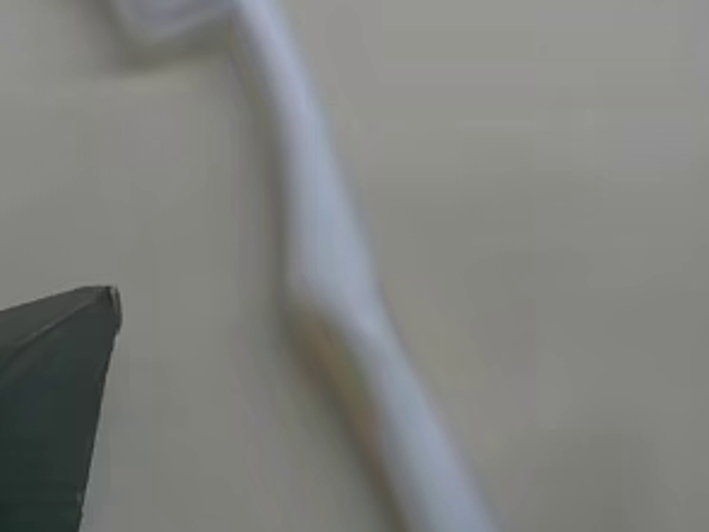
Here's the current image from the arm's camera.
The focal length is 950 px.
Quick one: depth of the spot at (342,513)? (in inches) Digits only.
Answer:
4.4
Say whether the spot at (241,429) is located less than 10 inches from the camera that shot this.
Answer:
Yes
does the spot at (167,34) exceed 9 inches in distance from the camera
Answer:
No
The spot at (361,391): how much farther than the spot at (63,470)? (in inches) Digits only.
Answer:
1.2
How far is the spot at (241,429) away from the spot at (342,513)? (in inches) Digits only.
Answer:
0.6
